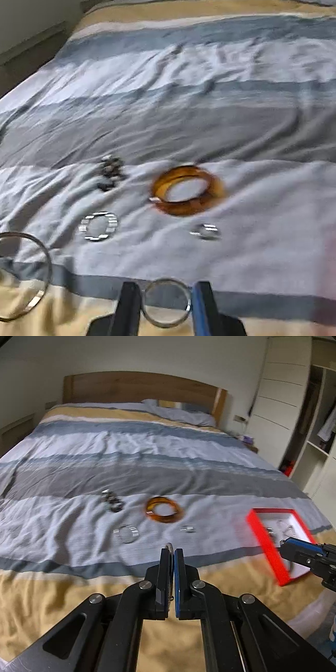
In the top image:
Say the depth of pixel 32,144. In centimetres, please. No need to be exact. 58 centimeters
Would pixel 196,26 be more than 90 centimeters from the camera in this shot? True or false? true
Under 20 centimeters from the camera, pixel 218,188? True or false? false
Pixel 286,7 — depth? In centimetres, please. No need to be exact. 113 centimeters
